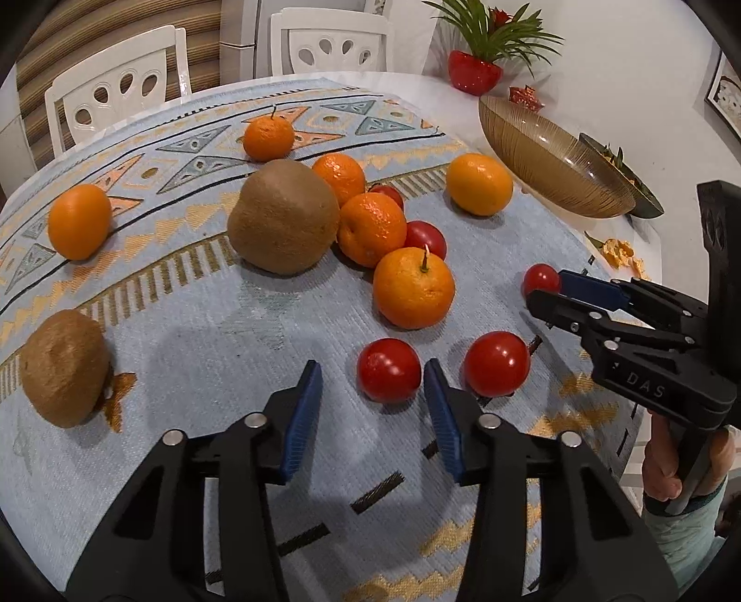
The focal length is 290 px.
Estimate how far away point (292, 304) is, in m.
0.147
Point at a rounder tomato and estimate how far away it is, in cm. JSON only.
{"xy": [389, 369], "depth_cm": 11.1}
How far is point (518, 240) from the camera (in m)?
0.217
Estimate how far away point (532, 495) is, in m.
0.104
